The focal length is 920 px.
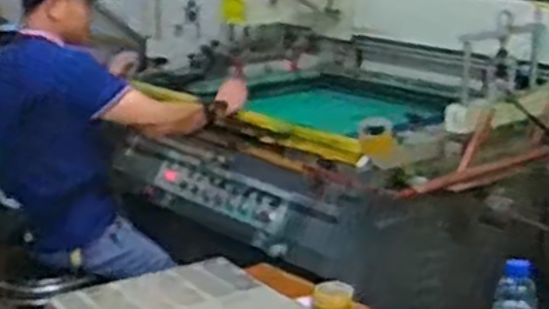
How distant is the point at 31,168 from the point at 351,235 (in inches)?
36.27

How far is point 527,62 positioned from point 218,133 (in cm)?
93.9

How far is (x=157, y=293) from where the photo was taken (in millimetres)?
2278

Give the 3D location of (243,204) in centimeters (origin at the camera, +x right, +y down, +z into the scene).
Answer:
(-9.6, 15.5, 281.2)

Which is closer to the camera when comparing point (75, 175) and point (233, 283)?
point (233, 283)

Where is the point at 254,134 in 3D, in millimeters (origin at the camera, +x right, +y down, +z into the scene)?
(-58, -57, 2641)

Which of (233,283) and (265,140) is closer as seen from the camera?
(233,283)

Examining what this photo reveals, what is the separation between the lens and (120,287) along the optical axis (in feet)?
7.593

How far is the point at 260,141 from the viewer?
2.623 meters

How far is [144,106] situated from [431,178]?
0.781 m

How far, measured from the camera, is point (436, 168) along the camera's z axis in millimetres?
2441

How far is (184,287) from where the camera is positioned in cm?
233.5

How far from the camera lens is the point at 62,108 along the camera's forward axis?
255.3 cm

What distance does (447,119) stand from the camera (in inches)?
95.80

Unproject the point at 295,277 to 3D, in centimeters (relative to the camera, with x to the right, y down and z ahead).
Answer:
(6.0, 34.7, 256.9)

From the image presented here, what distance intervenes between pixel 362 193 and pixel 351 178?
0.163ft

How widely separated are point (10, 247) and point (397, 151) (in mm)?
1139

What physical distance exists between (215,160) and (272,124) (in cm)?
39.2

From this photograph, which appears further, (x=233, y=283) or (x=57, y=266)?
(x=57, y=266)

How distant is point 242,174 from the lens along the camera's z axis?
2.810 m

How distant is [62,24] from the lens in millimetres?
2568
